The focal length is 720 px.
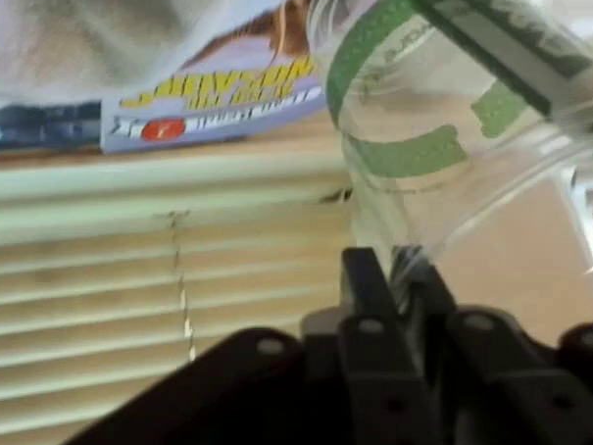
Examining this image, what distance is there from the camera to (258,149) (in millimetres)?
457

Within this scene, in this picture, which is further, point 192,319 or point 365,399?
point 192,319

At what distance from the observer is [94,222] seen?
0.46m

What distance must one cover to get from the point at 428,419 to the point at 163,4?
0.17m

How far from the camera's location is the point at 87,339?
43.4 cm

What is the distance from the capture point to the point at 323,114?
0.48 metres

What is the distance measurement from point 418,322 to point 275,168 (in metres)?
0.34

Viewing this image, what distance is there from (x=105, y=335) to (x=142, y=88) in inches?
8.66

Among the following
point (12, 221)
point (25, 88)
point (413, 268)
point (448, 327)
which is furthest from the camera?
point (12, 221)

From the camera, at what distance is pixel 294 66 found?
1.275 feet

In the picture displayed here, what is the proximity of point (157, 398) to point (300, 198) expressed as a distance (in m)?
0.41

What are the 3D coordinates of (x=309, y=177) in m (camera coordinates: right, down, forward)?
(0.008, -0.031, 0.500)

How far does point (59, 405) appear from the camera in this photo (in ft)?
1.36

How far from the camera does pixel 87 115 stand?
390 mm

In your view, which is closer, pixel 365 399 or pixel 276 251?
pixel 365 399

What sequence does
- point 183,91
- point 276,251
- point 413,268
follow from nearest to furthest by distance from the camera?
point 413,268 → point 183,91 → point 276,251

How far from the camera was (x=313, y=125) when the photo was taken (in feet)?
1.55

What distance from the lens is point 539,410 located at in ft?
0.32

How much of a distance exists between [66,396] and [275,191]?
0.19m

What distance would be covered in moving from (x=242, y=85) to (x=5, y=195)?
0.17 m

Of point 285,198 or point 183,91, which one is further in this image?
point 285,198

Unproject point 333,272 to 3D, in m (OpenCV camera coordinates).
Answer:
(0.025, 0.035, 0.498)

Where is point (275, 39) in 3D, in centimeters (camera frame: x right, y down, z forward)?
(-1.1, -9.2, 35.6)
